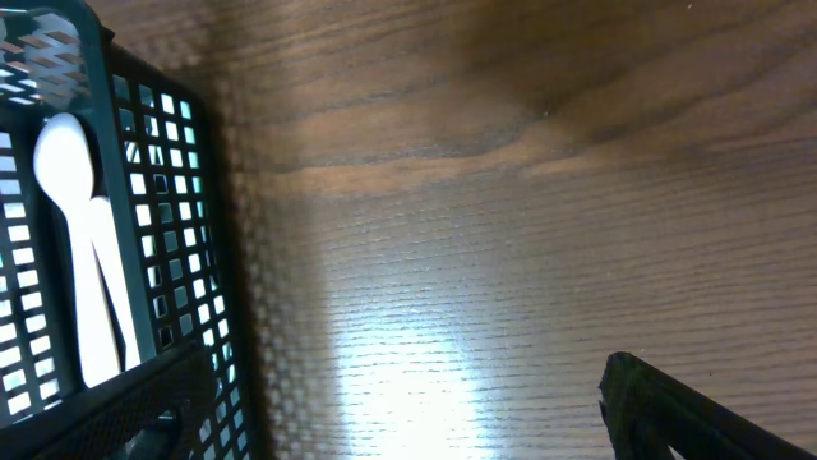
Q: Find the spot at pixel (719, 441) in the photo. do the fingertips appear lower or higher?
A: higher
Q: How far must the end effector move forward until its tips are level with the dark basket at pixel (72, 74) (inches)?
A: about 5.2in
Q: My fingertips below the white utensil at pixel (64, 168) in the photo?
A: yes
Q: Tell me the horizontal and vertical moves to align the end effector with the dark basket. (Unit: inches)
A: left by 6.2in, up by 2.2in
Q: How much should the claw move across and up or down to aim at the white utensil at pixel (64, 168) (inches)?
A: left by 7.4in, up by 0.3in
